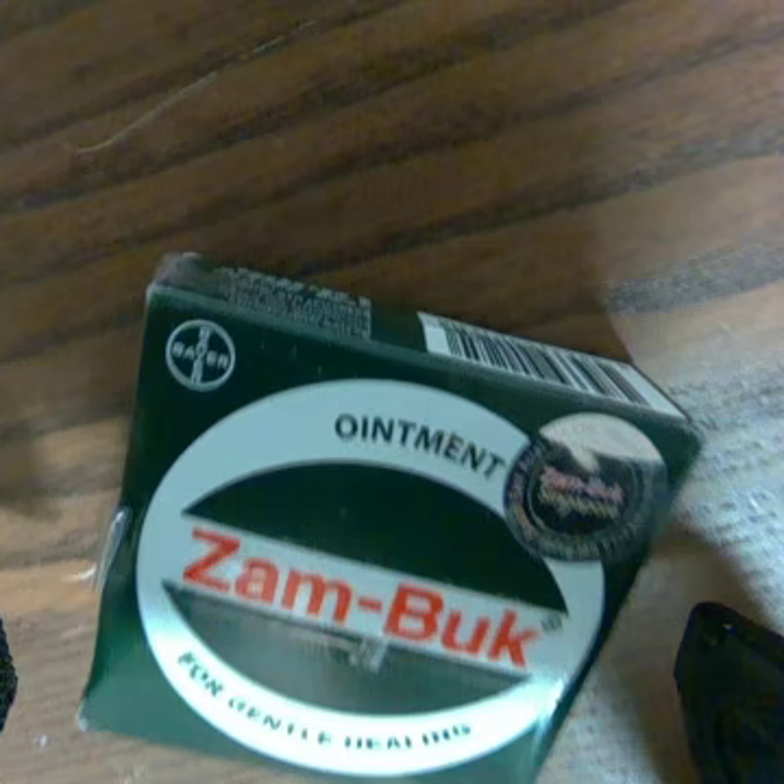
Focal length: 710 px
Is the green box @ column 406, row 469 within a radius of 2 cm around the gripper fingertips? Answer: no
